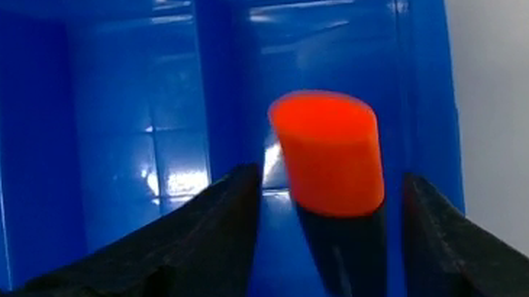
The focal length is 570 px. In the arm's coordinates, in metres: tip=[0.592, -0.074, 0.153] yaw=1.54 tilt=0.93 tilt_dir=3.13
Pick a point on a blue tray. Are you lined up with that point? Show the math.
Blue tray: at (74, 91)
Where the gripper would land if lowered vertically: (326, 183)
Error right in the picture ≈ -0.131 m
Error up in the picture ≈ 0.036 m
Picture right, in the arm's axes = (cos(yaw), sin(yaw)) = (cos(1.54), sin(1.54)) = (0.031, 1.000)
Picture up, in the arm's axes = (-sin(yaw), cos(yaw)) = (-1.000, 0.031)
Move = error right · picture right + error up · picture up = -0.131 · (0.031, 1.000) + 0.036 · (-1.000, 0.031) = (-0.040, -0.130) m
Target = tip + move = (0.592, -0.074) + (-0.040, -0.130) = (0.552, -0.204) m
Length of the move = √((-0.040)² + (-0.130)²) = 0.136 m
Lined up (within 0.02 m)? 0.136 ≥ 0.02, so no
